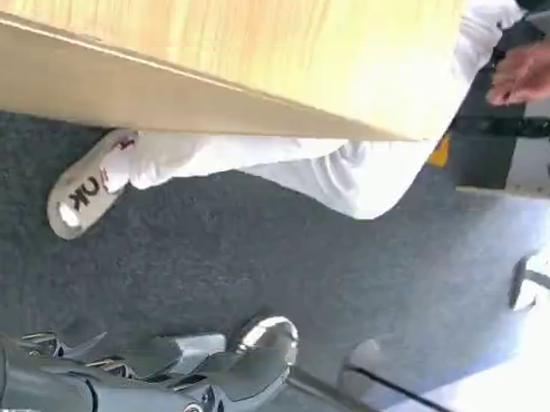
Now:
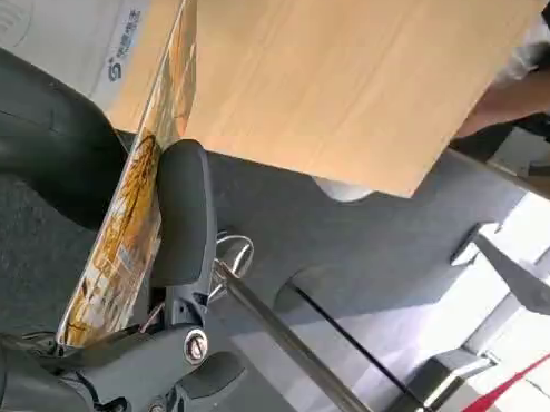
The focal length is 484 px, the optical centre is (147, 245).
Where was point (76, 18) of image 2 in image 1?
out of view
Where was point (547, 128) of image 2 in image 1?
[546, 130]
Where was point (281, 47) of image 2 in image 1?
out of view
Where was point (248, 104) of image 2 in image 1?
[206, 9]
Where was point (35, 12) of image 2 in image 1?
out of view
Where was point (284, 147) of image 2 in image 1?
[265, 69]
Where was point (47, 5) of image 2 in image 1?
out of view
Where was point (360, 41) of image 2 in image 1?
out of view
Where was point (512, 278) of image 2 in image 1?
out of view
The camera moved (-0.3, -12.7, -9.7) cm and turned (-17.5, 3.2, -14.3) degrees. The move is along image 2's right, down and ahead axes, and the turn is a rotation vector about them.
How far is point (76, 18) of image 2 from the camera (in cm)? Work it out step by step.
Same point in image 1: out of view, so can't triangulate
Estimated depth ≈ 23.1 cm
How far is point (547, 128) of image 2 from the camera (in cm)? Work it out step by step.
Same point in image 1: (546, 130)
Lens distortion: too large to triangulate
Estimated depth ≈ 156.7 cm
